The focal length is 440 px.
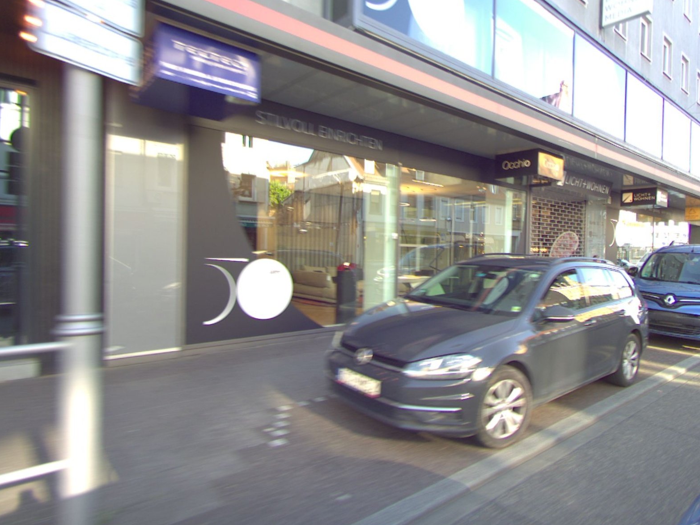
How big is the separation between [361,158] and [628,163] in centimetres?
689

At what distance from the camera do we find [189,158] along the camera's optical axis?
5740 millimetres

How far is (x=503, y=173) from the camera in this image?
9.05 meters

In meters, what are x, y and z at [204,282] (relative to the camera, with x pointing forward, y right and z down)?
(5.96, -1.91, 0.26)

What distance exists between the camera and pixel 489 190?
11.0 m

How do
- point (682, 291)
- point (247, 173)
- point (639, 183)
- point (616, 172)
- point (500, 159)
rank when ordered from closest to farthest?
point (682, 291), point (500, 159), point (247, 173), point (616, 172), point (639, 183)

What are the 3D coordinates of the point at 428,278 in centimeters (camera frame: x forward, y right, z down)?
(503, 90, 18)

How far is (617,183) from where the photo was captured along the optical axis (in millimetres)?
13212

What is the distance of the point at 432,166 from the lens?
8.66 m

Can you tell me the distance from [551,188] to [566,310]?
780cm

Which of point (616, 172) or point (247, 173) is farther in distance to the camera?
point (616, 172)

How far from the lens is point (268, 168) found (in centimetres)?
962

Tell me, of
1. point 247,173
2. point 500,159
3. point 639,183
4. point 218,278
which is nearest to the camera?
point 218,278

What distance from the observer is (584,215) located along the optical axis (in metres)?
12.8

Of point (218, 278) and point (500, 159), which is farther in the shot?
point (500, 159)

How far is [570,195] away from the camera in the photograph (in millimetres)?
12847

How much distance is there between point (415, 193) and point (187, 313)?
881 centimetres

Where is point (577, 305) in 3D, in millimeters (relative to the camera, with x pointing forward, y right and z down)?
(4581, 2398, 436)

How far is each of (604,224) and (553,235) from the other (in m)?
3.15

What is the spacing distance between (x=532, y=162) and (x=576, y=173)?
10.5ft

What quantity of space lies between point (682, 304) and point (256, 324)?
6.86m

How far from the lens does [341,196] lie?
13802 millimetres
